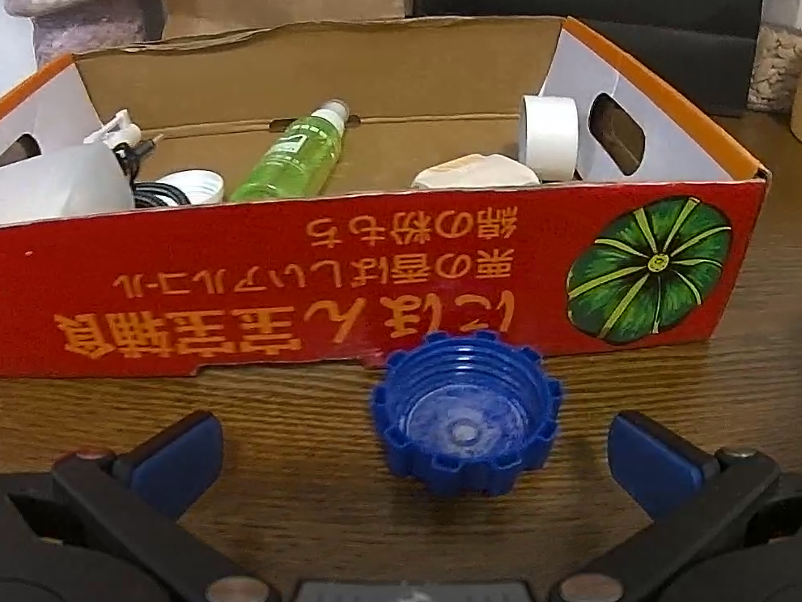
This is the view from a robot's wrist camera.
### Depth check: which is nearer the camera, the green spray bottle at (x=294, y=160) or the red box at (x=257, y=286)?
A) the green spray bottle
B) the red box
B

### Judging by the image, how wide do you think the blue cap at (x=465, y=416) is?
A) 7.4 centimetres
B) 5.1 centimetres
B

### what depth is the blue cap at (x=465, y=416) at
A) 15.9 centimetres
B) 34.9 centimetres
C) 7.2 centimetres
D) 3.3 centimetres
A

### distance camera the white tape roll at (x=550, y=136)
A) 44.7 centimetres
B) 28.9 centimetres
C) 12.1 centimetres
D) 18.7 centimetres
B

